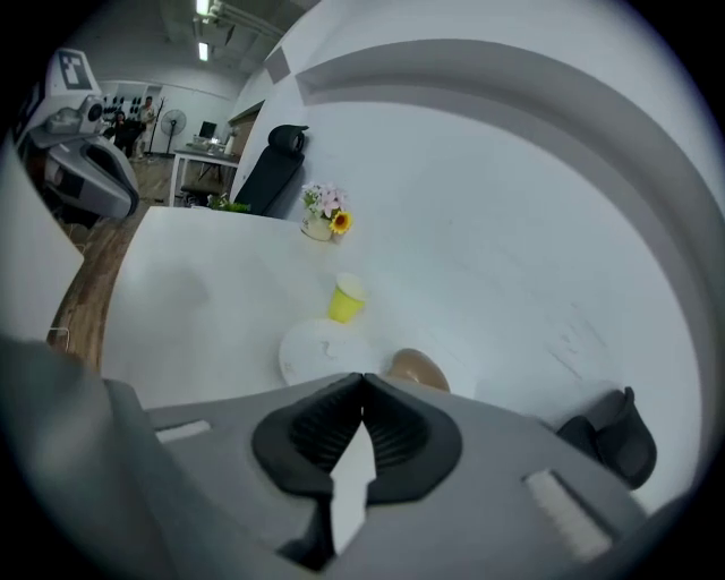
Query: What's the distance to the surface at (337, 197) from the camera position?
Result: Close to 0.523 m.
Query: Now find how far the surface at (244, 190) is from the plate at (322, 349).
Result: Roughly 1.130 m in a straight line.
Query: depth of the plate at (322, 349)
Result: Close to 0.252 m.
